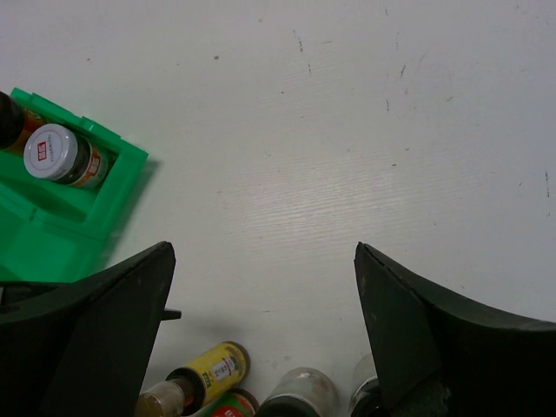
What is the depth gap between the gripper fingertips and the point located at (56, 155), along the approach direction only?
Around 18.8 centimetres to go.
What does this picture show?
A scuffed white surface is seen past two dark gripper fingers, with a green bin holding jars at the left and more jars and bottles along the bottom edge.
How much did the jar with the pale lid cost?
The photo can't tell us what the jar cost.
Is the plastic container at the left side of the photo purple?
No, it's green.
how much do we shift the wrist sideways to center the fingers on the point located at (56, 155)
22.7 centimetres left, more or less.
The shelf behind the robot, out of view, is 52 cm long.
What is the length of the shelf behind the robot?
52 cm
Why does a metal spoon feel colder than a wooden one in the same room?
Metal conducts heat away from your hand faster than wood does.
